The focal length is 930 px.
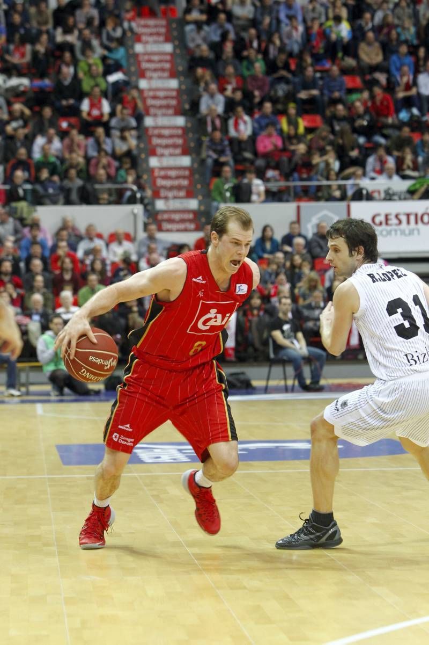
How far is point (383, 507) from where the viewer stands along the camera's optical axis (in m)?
6.28

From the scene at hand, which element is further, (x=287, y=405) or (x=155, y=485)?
(x=287, y=405)

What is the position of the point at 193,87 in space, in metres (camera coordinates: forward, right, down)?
(21.52, -0.48, -5.42)

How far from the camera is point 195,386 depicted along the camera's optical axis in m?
5.25

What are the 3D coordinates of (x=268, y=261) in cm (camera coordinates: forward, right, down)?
(1683, 98, -110)

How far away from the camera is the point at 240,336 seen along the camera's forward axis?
15.5 m

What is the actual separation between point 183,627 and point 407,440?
186 centimetres

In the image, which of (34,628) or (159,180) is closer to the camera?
(34,628)

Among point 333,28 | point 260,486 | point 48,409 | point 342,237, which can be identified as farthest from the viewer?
point 333,28

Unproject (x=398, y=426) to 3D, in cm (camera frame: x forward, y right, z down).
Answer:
(490, 97, 55)

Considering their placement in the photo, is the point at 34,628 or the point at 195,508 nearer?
the point at 34,628

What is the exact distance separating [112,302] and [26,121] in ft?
49.7

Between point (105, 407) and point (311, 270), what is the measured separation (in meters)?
5.72

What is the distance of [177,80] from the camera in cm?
2164

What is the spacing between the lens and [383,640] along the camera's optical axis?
3.67 meters

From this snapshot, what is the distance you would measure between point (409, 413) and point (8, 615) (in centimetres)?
221

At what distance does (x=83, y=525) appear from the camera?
5.29m

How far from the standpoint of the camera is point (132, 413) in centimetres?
516

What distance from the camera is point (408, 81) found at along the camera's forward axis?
70.0 feet

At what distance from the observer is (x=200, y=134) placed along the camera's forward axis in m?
20.5

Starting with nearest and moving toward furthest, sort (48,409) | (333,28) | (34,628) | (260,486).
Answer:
(34,628) < (260,486) < (48,409) < (333,28)

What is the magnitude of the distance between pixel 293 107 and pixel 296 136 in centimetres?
65

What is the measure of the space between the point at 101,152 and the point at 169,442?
394 inches
